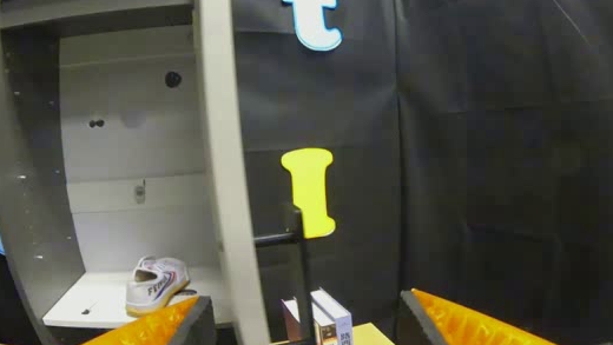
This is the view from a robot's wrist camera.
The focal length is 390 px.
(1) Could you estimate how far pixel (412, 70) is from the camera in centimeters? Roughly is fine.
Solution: 117
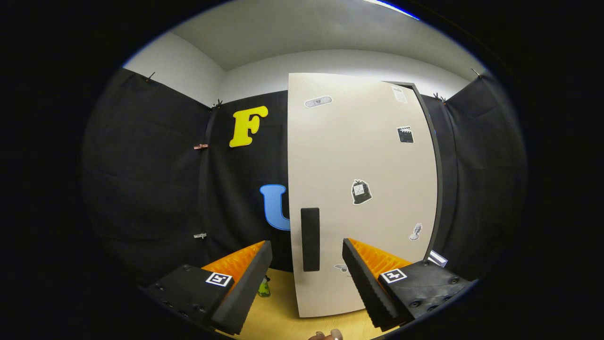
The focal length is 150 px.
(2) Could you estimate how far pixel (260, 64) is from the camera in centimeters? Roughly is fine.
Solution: 114
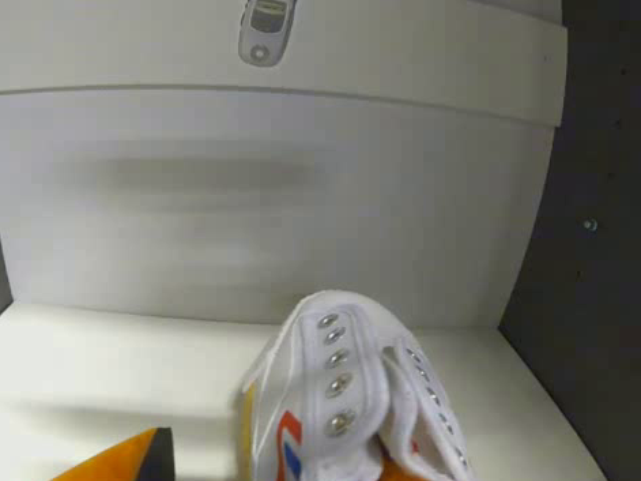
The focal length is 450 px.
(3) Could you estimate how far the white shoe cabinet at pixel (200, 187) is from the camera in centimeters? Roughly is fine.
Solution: 23
